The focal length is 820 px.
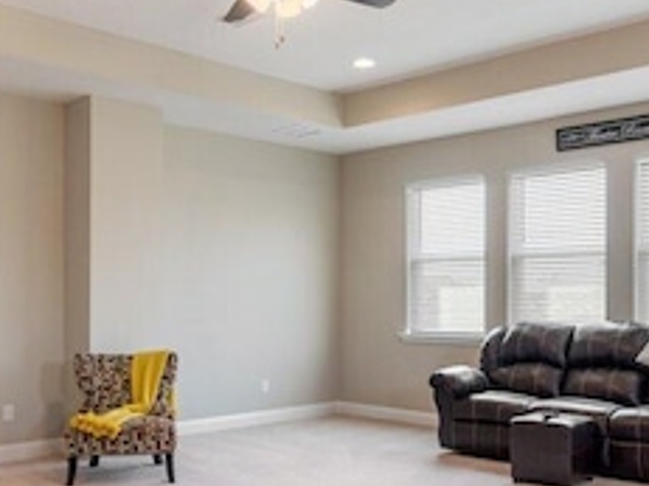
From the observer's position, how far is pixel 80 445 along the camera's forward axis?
5372mm

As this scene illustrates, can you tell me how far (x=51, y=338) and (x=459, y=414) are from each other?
3.23m

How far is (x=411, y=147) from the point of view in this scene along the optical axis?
823cm

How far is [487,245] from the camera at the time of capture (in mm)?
7579

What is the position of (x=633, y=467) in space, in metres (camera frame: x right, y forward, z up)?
(2.03, 5.35, -1.49)

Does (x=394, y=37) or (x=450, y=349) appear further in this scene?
(x=450, y=349)

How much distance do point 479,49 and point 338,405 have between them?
160 inches

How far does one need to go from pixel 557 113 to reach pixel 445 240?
161 centimetres

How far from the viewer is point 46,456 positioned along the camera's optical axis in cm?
623

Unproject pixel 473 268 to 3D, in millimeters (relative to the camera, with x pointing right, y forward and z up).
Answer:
(1398, 7737, -255)

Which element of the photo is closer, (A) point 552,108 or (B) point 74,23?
(B) point 74,23

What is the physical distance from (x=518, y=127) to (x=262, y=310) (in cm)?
292

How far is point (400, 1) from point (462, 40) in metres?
1.00

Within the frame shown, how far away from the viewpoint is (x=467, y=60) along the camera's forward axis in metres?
6.58

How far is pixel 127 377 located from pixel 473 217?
141 inches

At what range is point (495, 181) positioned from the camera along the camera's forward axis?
7572 millimetres

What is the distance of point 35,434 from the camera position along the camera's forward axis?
247 inches

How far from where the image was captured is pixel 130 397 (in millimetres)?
5938

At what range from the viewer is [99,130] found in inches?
250

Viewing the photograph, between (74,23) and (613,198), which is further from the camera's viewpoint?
(613,198)

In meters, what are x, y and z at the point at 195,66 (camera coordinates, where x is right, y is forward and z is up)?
(-0.98, 6.35, 1.33)
